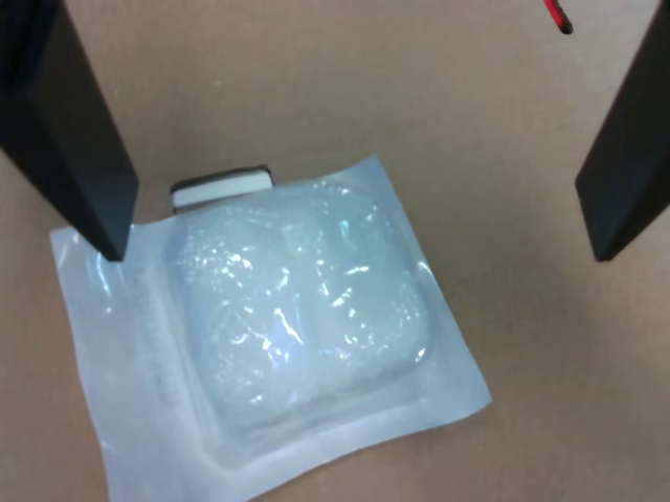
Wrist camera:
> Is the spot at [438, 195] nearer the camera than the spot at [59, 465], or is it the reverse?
The spot at [59, 465] is closest.
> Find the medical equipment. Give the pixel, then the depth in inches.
[303, 313], 5.3 inches
